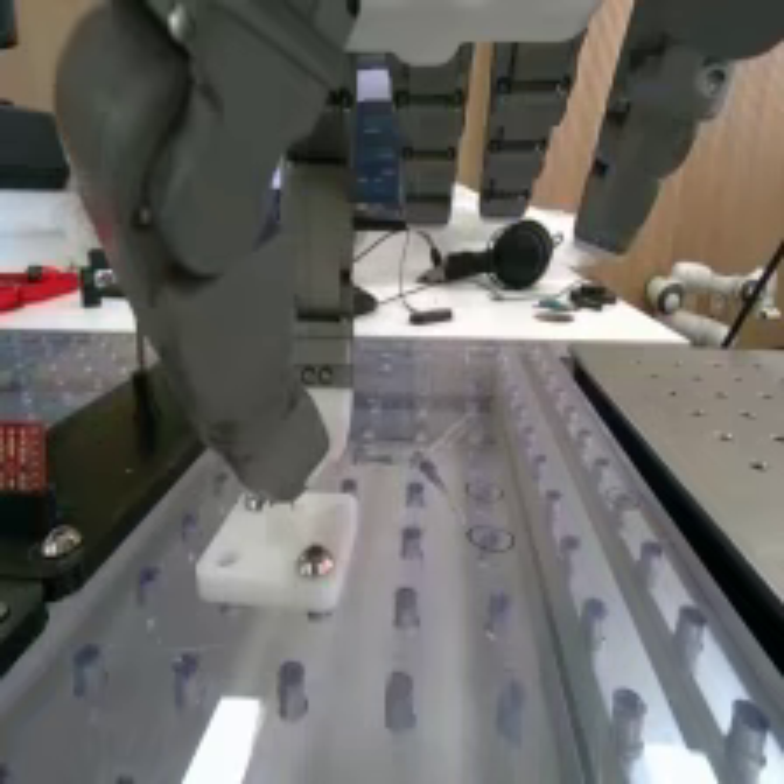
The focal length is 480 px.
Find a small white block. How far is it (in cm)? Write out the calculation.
Location: (250, 561)
Edges: (204, 553), (351, 553)
Size in the image = 351 - 204 = 147 px
True size: about 4.1 cm
Depth = focal length * true size / size in the image = 480 * 4.1 / 147 = 13.4 cm
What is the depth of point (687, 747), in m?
0.10
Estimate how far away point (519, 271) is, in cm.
89.1
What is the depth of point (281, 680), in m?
0.11
